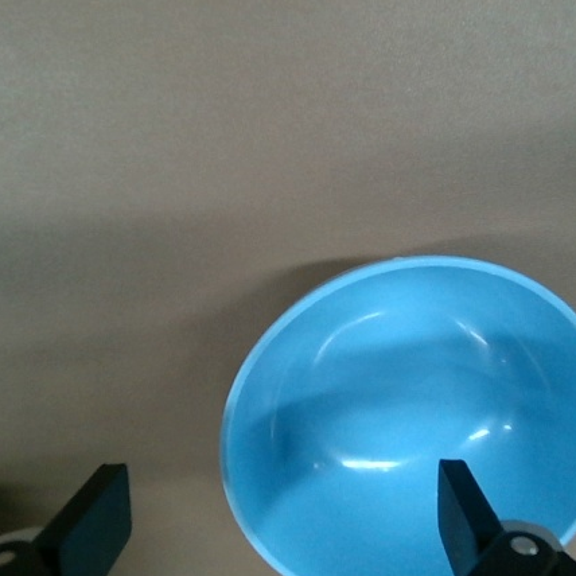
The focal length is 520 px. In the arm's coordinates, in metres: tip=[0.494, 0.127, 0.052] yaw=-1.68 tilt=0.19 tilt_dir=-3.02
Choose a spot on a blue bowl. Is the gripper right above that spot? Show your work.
Blue bowl: pixel (415, 362)
Where the gripper would land: (287, 402)
Offset right in the image ≈ 0.052 m
Offset up in the image ≈ 0.012 m
Image right, in the arm's axes = (cos(yaw), sin(yaw)) = (cos(-1.68), sin(-1.68)) = (-0.109, -0.994)
Image up, in the arm's axes = (-sin(yaw), cos(yaw)) = (0.994, -0.109)
Move = offset right × image right + offset up × image up = 0.052 × (-0.109, -0.994) + 0.012 × (0.994, -0.109) = (0.006, -0.053) m
Goal = tip + move = (0.494, 0.127) + (0.006, -0.053) = (0.500, 0.074) m
Length of the move = √(0.006² + (-0.053)²) = 0.053 m
Lined up (within 0.02 m)? 0.053 ≥ 0.02, so no
